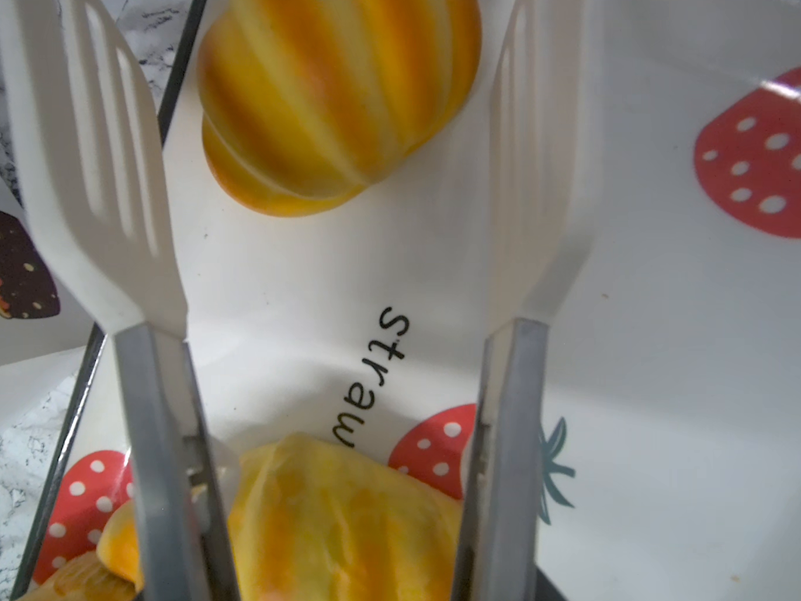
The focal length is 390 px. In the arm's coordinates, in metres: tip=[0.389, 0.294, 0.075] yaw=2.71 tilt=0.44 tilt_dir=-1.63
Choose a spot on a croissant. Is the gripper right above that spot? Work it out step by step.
Croissant: pixel (330, 560)
Spot straight below the gripper: (389, 482)
Error right in the picture ≈ -0.015 m
Error up in the picture ≈ -0.015 m
Picture right, in the arm's axes = (cos(yaw), sin(yaw)) = (cos(2.71), sin(2.71)) = (-0.908, 0.418)
Picture up, in the arm's axes = (-sin(yaw), cos(yaw)) = (-0.418, -0.908)
Move = error right * picture right + error up * picture up = -0.015 * (-0.908, 0.418) + (-0.015) * (-0.418, -0.908) = (0.020, 0.007) m
Target = tip + move = (0.389, 0.294) + (0.020, 0.007) = (0.409, 0.301) m
Distance to move = sqrt(0.020^2 + 0.007^2) = 0.021 m
Lined up (within 0.02 m)? 0.021 >= 0.02, so no
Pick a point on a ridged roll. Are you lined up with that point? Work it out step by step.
Ridged roll: pixel (337, 92)
Spot straight below the gripper: (389, 482)
Error right in the picture ≈ -0.012 m
Error up in the picture ≈ 0.103 m
Picture right, in the arm's axes = (cos(yaw), sin(yaw)) = (cos(2.71), sin(2.71)) = (-0.908, 0.418)
Picture up, in the arm's axes = (-sin(yaw), cos(yaw)) = (-0.418, -0.908)
Move = error right * picture right + error up * picture up = -0.012 * (-0.908, 0.418) + 0.103 * (-0.418, -0.908) = (-0.032, -0.099) m
Target = tip + move = (0.389, 0.294) + (-0.032, -0.099) = (0.357, 0.195) m
Distance to move = sqrt((-0.032)^2 + (-0.099)^2) = 0.104 m
Lined up (within 0.02 m)? 0.104 >= 0.02, so no
